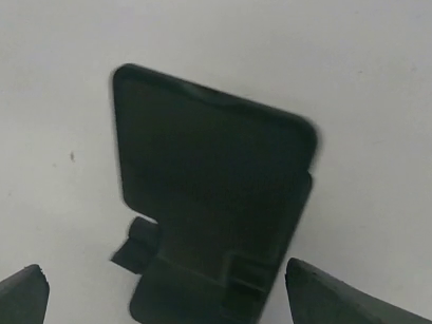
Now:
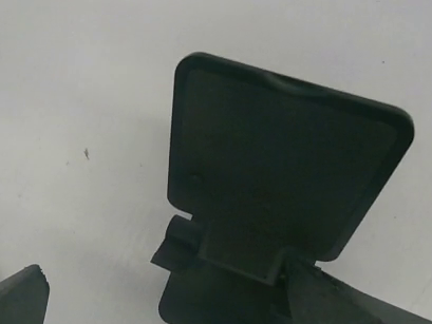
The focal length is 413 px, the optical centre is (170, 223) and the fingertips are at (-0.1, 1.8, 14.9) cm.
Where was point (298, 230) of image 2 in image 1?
[237, 233]
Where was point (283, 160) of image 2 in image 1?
[211, 164]
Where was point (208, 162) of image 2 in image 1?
[151, 165]
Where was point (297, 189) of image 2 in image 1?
[228, 192]
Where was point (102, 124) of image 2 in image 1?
[88, 129]
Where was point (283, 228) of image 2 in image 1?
[224, 231]
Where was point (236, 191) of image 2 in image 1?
[179, 194]
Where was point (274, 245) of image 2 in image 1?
[221, 247]
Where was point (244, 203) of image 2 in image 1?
[188, 205]
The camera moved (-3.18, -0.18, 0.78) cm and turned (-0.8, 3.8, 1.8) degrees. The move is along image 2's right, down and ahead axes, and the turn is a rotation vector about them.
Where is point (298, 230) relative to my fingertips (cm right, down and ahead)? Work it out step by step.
In image 1: (237, 233)
Lens distortion: small
Without the rotation = (237, 233) rotated by (0.8, -3.8, -1.8) degrees = (209, 226)
Parallax in x = 209 − 298 = -89 px
Pixels from centre = 209 − 170 = 39 px
Depth = (focal length × move right − pixels from centre × move ahead) ÷ parallax = (413 × (-3.18) − 39 × 0.78) ÷ (-89) = (-1313.34 − 30.42) ÷ (-89) = -1343.76 ÷ (-89) = 15.1 cm
Right of the camera = (x − centre x) × depth ÷ focal length = (298 − 170) × 15.1 ÷ 413 = 4.7 cm
Down from the camera = (y − centre y) × depth ÷ focal length = (230 − 223) × 15.1 ÷ 413 = 0.3 cm
Offset = (right, down, depth) − fingertips = (4.7, 0.3, 15.1) − (-0.1, 1.8, 14.9) = (4.8, -1.5, 0.2) cm
Would closing now pinch that exact spot? maybe
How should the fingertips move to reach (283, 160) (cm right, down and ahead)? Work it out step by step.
In image 1: (211, 164)
Lens distortion: small
Without the rotation = (211, 164) rotated by (0.8, -3.8, -1.8) degrees = (182, 158)
Parallax in x = 182 − 283 = -101 px
Pixels from centre = 182 − 170 = 12 px
Depth = (focal length × move right − pixels from centre × move ahead) ÷ parallax = (413 × (-3.18) − 12 × 0.78) ÷ (-101) = (-1313.34 − 9.36) ÷ (-101) = -1322.7 ÷ (-101) = 13.1 cm
Right of the camera = (x − centre x) × depth ÷ focal length = (283 − 170) × 13.1 ÷ 413 = 3.6 cm
Down from the camera = (y − centre y) × depth ÷ focal length = (160 − 223) × 13.1 ÷ 413 = -2.0 cm
Offset = (right, down, depth) − fingertips = (3.6, -2.0, 13.1) − (-0.1, 1.8, 14.9) = (3.7, -3.8, -1.8) cm
Would closing now pinch that exact spot? no
